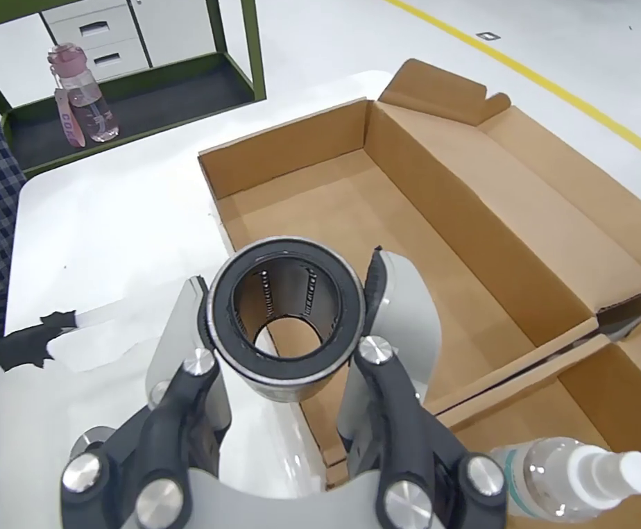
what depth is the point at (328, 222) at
37.6 cm.
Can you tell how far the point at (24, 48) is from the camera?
215.6 cm.
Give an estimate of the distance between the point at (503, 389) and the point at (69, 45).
100.2 cm.
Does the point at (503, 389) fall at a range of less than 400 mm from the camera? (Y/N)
Y.
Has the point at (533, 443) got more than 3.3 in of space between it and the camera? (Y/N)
Y.
